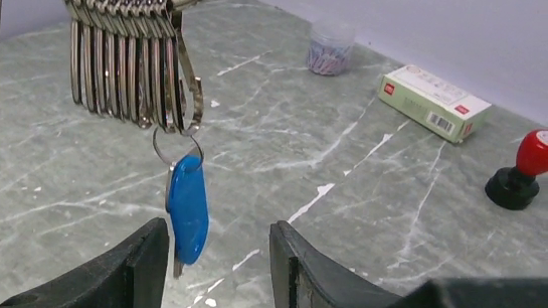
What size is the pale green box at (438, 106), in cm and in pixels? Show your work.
Actual size ≈ 12.3 cm
Endpoints: (383, 77), (479, 127)
Size in pixels = sqrt((479 - 383)^2 + (127 - 77)^2) = 108 px
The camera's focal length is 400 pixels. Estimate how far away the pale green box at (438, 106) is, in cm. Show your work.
Distance from the camera = focal length * actual size / size in pixels = 400 * 12.3 / 108 = 45.6 cm
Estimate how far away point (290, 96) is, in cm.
50.3
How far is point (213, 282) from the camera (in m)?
0.320
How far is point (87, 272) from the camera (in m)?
0.096
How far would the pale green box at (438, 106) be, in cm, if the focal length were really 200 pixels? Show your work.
Distance from the camera = focal length * actual size / size in pixels = 200 * 12.3 / 108 = 22.8 cm
